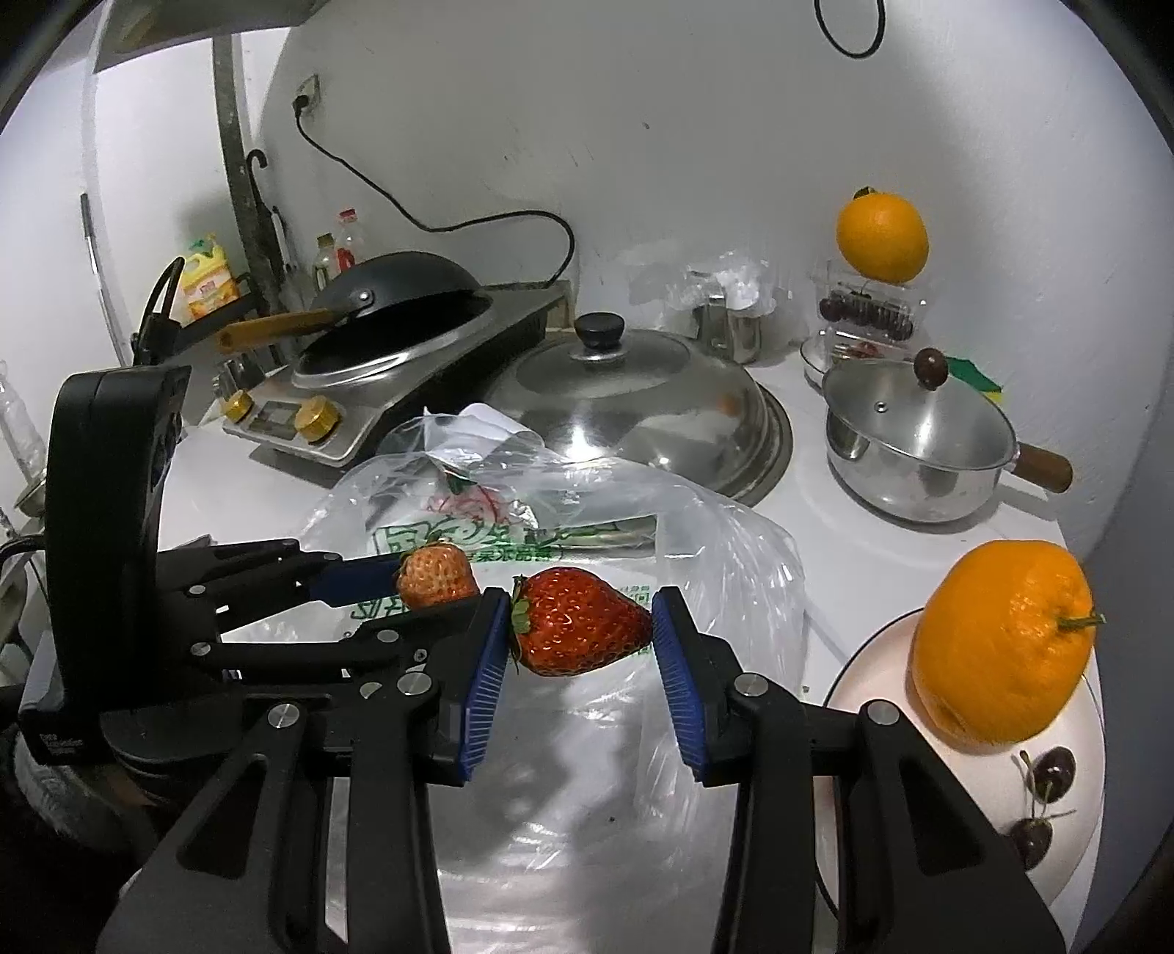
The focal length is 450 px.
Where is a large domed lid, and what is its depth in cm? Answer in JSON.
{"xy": [639, 397], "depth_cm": 33.1}
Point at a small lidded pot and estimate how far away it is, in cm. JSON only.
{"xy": [918, 434], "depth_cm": 24.4}
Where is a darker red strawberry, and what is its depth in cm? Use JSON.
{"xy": [580, 622], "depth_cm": 10.6}
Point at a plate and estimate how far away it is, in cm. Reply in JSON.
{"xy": [866, 676], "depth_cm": 17.0}
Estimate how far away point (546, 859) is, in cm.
14.4
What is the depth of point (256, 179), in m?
0.771
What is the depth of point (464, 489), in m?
0.292
